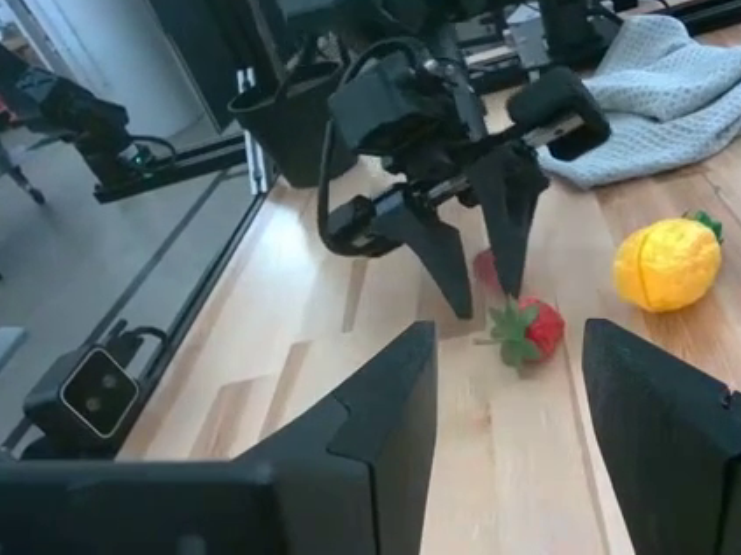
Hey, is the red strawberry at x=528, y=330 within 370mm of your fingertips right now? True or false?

true

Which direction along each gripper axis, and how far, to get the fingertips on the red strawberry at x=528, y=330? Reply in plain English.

Go 26mm to the right, 92mm down and 169mm forward.

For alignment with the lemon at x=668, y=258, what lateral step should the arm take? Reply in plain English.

Looks like 94mm to the right.

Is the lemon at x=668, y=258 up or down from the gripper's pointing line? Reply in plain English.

To aim directly at the lemon at x=668, y=258, the end effector must shift, in its own frame, down.

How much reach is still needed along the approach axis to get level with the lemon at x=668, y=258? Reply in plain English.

Still 169mm.

